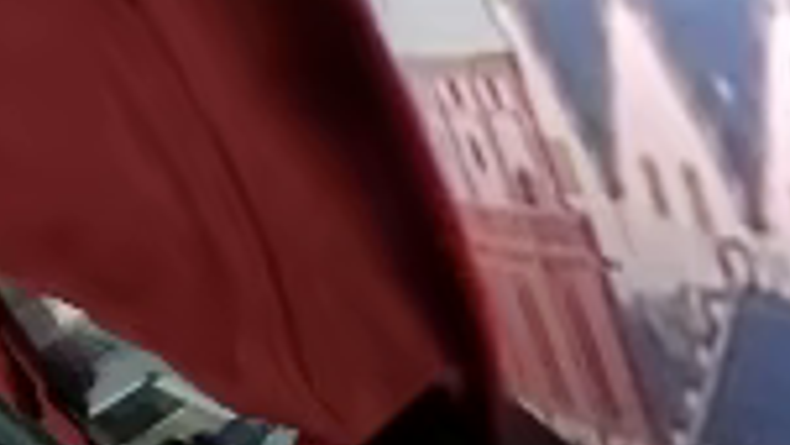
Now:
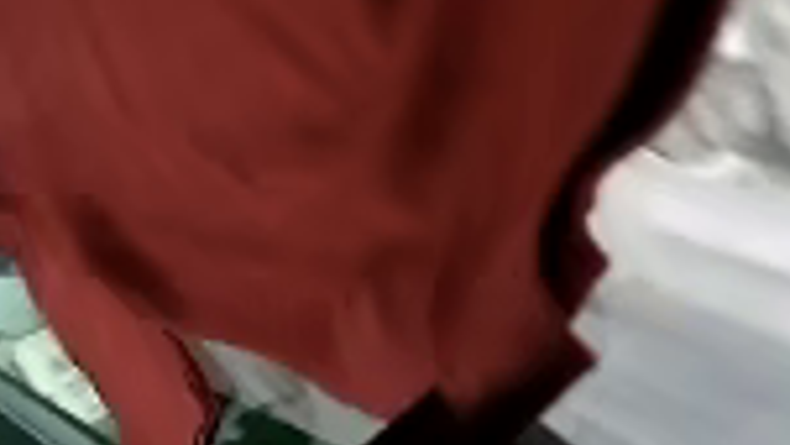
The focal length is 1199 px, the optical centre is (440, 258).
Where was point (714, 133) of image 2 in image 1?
moved
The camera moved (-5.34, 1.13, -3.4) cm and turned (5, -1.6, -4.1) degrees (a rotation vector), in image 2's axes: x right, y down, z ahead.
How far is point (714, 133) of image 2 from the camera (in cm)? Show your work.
Same point in image 1: it moved, so can't triangulate
Depth by eye ≈ 21.0 cm
